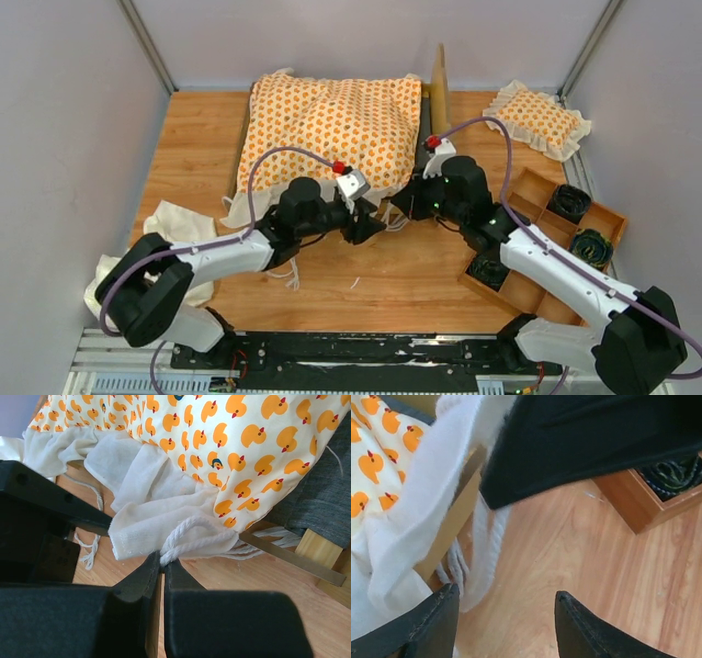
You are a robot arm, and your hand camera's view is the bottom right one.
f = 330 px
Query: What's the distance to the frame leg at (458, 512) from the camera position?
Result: 23.4 centimeters
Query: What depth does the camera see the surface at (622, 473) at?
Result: 33.2 centimeters
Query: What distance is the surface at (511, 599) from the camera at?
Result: 28.6 centimeters
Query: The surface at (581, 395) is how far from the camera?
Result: 10.9 centimeters
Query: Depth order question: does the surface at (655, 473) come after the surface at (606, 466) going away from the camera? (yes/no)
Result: yes
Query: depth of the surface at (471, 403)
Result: 10.7 centimeters
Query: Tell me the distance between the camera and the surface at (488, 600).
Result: 28.1 centimeters
